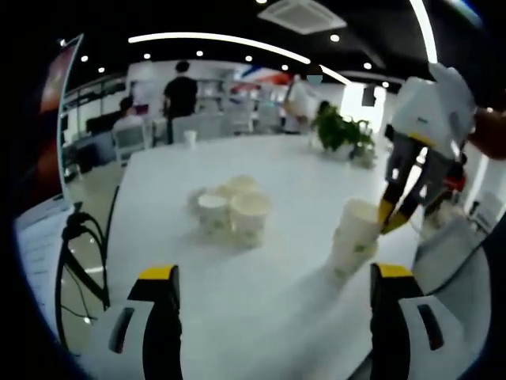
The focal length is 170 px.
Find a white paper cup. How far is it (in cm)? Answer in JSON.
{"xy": [250, 207], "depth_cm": 28.0}
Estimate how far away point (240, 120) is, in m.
2.844
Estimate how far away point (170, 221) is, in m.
0.332
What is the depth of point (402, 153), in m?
0.142
